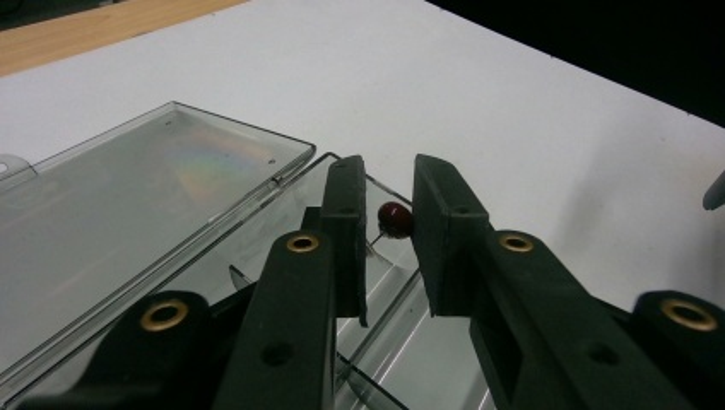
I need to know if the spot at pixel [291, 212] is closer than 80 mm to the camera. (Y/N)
N.
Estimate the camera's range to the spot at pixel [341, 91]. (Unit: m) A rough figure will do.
0.28 m or so.
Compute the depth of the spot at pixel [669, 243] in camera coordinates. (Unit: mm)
It's 225 mm away.
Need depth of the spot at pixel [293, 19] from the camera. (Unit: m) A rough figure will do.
It's about 0.34 m away.
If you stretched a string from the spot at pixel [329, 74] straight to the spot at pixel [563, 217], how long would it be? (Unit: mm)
Looks like 197 mm.
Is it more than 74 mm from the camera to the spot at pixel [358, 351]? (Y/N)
Y.
